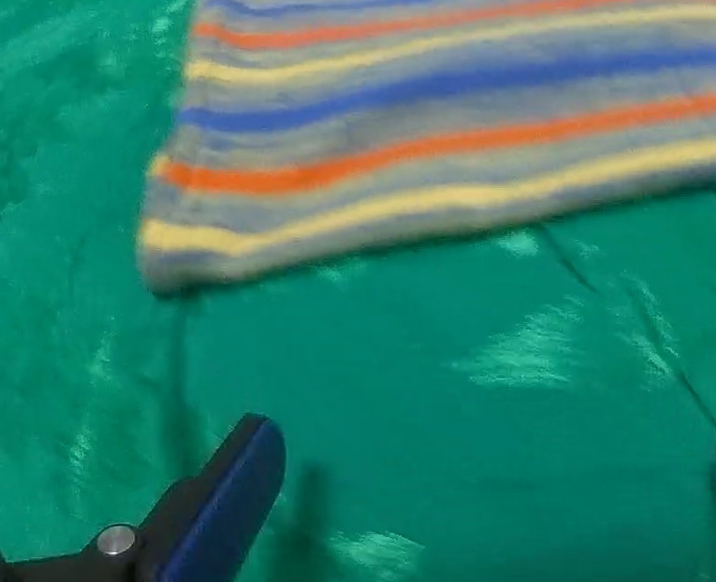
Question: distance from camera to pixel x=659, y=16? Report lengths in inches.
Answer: It's 8.1in away.

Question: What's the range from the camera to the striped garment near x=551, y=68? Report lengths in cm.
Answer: 19.4cm or so.

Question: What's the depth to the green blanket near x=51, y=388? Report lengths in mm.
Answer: 175mm or so.

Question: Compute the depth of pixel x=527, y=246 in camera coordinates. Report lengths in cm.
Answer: I'd estimate 15.9cm.

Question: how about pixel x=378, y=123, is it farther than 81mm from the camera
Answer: Yes.

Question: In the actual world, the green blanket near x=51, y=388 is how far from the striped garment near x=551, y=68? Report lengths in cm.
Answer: It's about 21.7cm.

